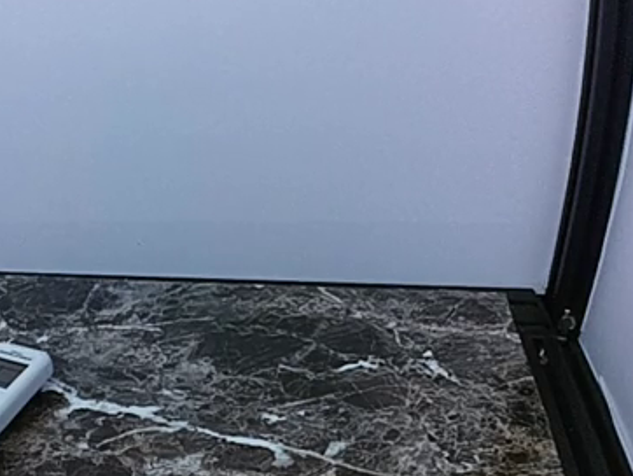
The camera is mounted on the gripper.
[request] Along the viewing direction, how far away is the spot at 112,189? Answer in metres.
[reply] 0.465
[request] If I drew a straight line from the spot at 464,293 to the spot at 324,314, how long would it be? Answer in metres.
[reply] 0.111
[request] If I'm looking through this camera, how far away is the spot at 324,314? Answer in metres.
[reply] 0.417
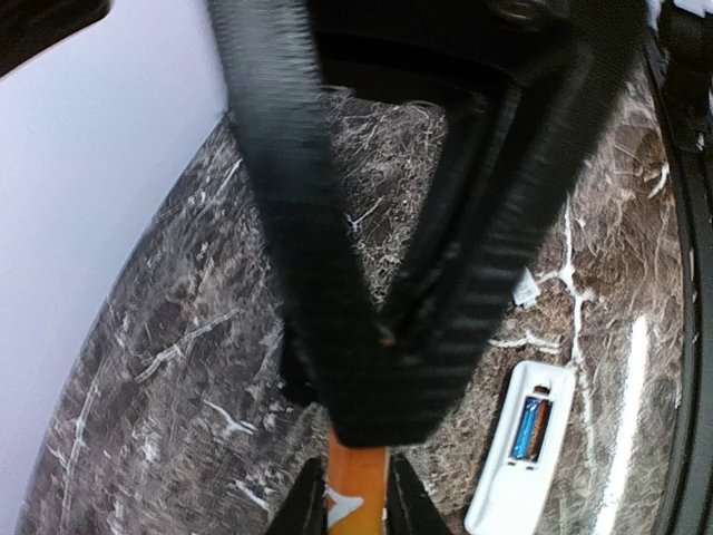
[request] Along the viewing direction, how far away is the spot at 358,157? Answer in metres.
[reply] 0.456
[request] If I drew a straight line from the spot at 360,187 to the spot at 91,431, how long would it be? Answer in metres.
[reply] 0.464
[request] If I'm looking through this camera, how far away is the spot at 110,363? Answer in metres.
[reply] 0.438
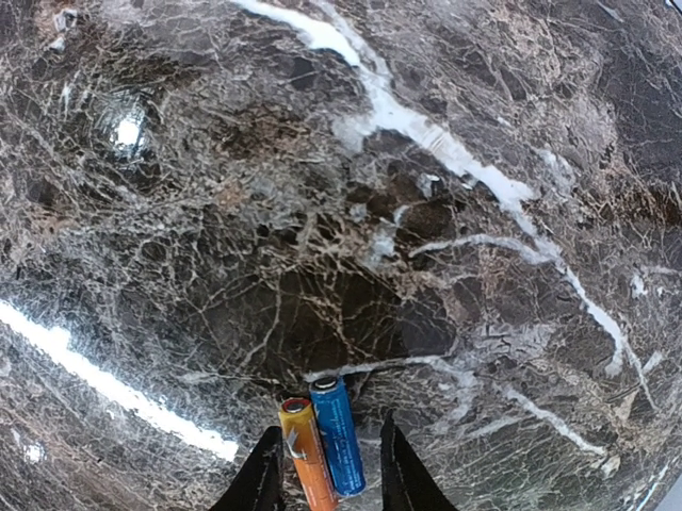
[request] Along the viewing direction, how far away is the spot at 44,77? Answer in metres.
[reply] 0.087
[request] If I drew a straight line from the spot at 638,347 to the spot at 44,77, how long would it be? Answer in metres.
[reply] 0.249
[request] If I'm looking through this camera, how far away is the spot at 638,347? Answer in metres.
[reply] 0.112
